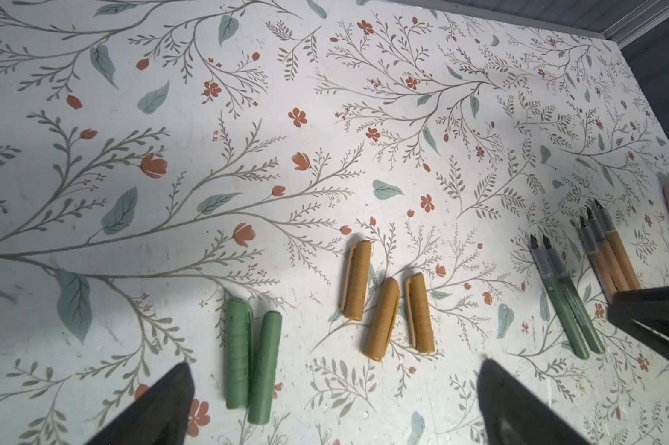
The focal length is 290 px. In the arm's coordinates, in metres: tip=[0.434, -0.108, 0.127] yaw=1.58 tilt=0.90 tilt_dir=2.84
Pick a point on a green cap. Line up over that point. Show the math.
Green cap: pixel (261, 398)
Spot straight below the gripper: (278, 356)
Gap right in the picture ≈ -0.008 m
Gap up in the picture ≈ -0.022 m
Picture right, in the arm's axes = (cos(yaw), sin(yaw)) = (cos(1.58), sin(1.58)) = (-0.009, 1.000)
Picture up, in the arm's axes = (-sin(yaw), cos(yaw)) = (-1.000, -0.009)
Move = gap right × picture right + gap up × picture up = -0.008 × (-0.009, 1.000) + (-0.022) × (-1.000, -0.009) = (0.022, -0.008) m
New position = tip + move = (0.434, -0.108) + (0.022, -0.008) = (0.456, -0.116) m
Length of the move = √(0.022² + (-0.008)²) = 0.023 m
Lined up already (within 0.02 m)? 0.023 ≥ 0.02, so no
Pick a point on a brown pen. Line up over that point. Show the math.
Brown pen: pixel (613, 237)
Spot straight below the gripper: (278, 356)
Gap right in the picture ≈ 0.409 m
Gap up in the picture ≈ 0.115 m
Picture right, in the arm's axes = (cos(yaw), sin(yaw)) = (cos(1.58), sin(1.58)) = (-0.009, 1.000)
Picture up, in the arm's axes = (-sin(yaw), cos(yaw)) = (-1.000, -0.009)
Move = gap right × picture right + gap up × picture up = 0.409 × (-0.009, 1.000) + 0.115 × (-1.000, -0.009) = (-0.119, 0.408) m
New position = tip + move = (0.434, -0.108) + (-0.119, 0.408) = (0.315, 0.300) m
Length of the move = √((-0.119)² + 0.408²) = 0.425 m
Lined up already (within 0.02 m)? 0.425 ≥ 0.02, so no
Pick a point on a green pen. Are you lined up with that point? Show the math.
Green pen: pixel (556, 265)
Spot straight below the gripper: (278, 356)
Gap right in the picture ≈ 0.289 m
Gap up in the picture ≈ 0.073 m
Picture right, in the arm's axes = (cos(yaw), sin(yaw)) = (cos(1.58), sin(1.58)) = (-0.009, 1.000)
Picture up, in the arm's axes = (-sin(yaw), cos(yaw)) = (-1.000, -0.009)
Move = gap right × picture right + gap up × picture up = 0.289 × (-0.009, 1.000) + 0.073 × (-1.000, -0.009) = (-0.076, 0.288) m
New position = tip + move = (0.434, -0.108) + (-0.076, 0.288) = (0.358, 0.180) m
Length of the move = √((-0.076)² + 0.288²) = 0.298 m
Lined up (within 0.02 m)? 0.298 ≥ 0.02, so no
